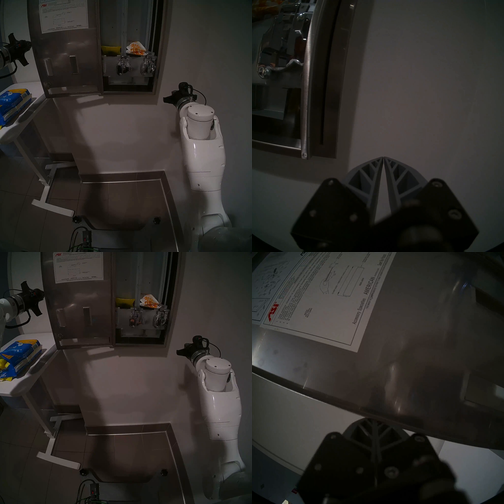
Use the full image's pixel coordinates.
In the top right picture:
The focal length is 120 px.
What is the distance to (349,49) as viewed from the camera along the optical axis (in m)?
0.190

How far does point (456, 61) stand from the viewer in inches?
7.91

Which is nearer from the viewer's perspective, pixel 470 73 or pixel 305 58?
pixel 305 58

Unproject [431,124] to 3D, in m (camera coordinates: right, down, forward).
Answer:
(0.100, -0.003, 0.226)

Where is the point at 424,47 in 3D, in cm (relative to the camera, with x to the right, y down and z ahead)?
(7.9, -13.5, 19.4)

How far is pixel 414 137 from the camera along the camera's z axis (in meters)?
0.230

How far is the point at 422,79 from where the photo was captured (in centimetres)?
20.6

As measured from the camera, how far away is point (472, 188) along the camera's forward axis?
0.874ft

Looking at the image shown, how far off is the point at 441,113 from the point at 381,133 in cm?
11.9

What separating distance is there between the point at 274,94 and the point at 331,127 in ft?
0.310

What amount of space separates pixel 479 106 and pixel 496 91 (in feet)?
0.191

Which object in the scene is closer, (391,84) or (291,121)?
(291,121)

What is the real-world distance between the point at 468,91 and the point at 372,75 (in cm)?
18.4

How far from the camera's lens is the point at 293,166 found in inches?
8.82

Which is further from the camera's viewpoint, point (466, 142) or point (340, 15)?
point (466, 142)

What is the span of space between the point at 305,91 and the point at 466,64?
0.269 metres

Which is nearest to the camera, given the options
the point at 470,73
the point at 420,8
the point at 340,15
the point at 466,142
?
the point at 340,15

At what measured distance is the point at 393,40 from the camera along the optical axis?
190 mm

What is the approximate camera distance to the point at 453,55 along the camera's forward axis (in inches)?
7.80

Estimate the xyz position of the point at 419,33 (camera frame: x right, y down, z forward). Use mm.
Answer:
(71, -158, 188)

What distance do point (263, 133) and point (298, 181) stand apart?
0.401 feet

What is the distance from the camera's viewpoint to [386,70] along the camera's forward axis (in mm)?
200

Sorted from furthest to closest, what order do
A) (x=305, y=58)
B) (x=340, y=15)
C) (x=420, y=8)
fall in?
(x=420, y=8) → (x=340, y=15) → (x=305, y=58)
